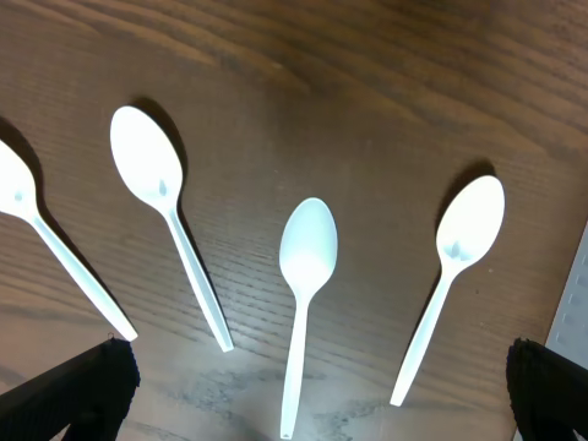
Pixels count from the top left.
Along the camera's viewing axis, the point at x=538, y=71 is 0.245 m out.
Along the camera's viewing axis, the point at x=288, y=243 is 0.261 m out.
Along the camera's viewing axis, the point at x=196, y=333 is 0.274 m out.
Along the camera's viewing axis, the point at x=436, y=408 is 0.275 m out.
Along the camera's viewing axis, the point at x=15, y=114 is 0.260 m out.
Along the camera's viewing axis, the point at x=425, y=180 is 0.256 m out.
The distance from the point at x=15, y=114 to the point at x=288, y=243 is 0.191 m.
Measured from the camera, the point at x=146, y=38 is 0.251 m away.
